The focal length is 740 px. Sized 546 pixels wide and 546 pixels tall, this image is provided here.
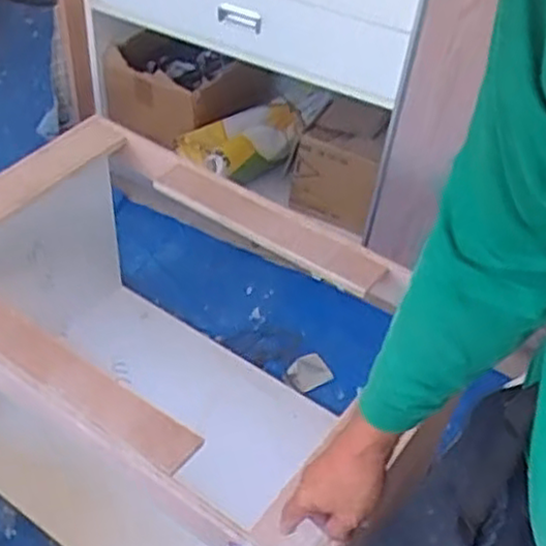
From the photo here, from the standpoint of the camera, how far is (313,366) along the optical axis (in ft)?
5.610

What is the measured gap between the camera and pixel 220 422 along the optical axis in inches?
62.57

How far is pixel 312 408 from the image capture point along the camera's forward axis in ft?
5.370

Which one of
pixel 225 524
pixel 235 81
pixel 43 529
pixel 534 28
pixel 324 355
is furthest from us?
pixel 235 81

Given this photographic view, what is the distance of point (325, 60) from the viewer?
5.774ft

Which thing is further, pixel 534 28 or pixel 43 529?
pixel 43 529

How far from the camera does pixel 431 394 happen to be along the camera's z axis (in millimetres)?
597

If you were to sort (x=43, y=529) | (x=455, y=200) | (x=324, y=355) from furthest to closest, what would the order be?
(x=324, y=355) > (x=43, y=529) > (x=455, y=200)

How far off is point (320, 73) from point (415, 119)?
0.345 meters

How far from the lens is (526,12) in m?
0.288

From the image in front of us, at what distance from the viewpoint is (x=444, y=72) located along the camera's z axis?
1.457 m

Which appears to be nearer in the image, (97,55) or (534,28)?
(534,28)

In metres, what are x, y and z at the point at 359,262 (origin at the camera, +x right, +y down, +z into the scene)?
(0.140, -0.016, 1.238)

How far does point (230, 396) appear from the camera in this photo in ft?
5.334

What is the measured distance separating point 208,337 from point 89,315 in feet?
0.939

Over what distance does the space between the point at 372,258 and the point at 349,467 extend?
63.1 centimetres

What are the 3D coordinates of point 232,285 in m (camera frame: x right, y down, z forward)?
(-0.104, 0.034, 1.871)

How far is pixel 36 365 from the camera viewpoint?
3.432ft

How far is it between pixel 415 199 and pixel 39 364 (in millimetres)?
1021

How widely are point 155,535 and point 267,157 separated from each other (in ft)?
3.276

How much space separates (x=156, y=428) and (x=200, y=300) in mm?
848

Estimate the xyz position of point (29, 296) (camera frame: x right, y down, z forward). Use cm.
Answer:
(-51.6, 4.8, 153.1)

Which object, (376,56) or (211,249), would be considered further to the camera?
(211,249)
